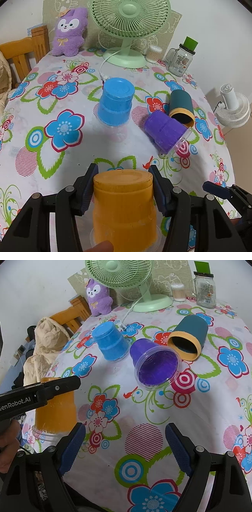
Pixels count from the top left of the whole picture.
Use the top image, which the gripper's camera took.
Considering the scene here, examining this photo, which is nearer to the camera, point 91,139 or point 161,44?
point 91,139

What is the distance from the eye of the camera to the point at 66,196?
0.064m

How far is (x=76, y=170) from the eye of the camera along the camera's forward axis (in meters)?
0.180

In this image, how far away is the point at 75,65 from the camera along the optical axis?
13.61 inches

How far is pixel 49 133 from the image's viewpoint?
0.203 meters

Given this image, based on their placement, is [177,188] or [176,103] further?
[176,103]

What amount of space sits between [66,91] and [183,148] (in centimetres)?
31.8

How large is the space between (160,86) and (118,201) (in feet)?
1.204

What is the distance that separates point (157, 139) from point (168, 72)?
37.1cm

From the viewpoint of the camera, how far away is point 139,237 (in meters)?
0.063

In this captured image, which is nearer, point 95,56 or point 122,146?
point 122,146

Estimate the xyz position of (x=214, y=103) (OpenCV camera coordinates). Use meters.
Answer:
(0.723, -0.200, 0.772)

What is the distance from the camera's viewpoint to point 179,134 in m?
0.184

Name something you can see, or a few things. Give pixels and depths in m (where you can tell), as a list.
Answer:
- cotton-swab box (152, 54): 0.436 m
- purple plush toy (69, 31)
- purple cup (165, 128): 0.200 m
- green fan (126, 29)
- white fan (234, 107)
- orange cup (124, 205): 0.073 m

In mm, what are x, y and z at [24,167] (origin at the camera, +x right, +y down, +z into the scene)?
(-189, 74, 151)

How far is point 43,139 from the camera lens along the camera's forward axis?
193mm

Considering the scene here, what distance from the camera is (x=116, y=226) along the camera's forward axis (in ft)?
0.221

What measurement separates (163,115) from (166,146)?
0.195 feet
